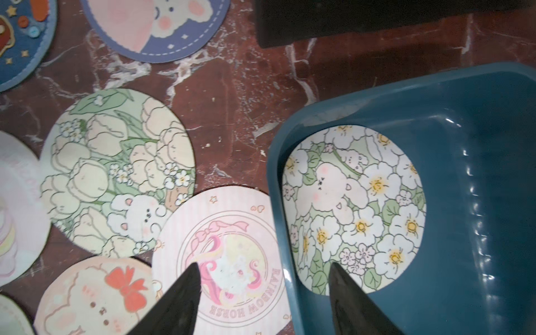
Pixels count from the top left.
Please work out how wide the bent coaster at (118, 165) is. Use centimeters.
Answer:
16.7 cm
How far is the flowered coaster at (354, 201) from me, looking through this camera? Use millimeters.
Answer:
209 mm
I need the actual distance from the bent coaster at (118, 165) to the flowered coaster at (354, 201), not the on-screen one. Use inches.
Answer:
10.8 in
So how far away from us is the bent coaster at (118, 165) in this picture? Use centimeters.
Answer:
22.0 cm
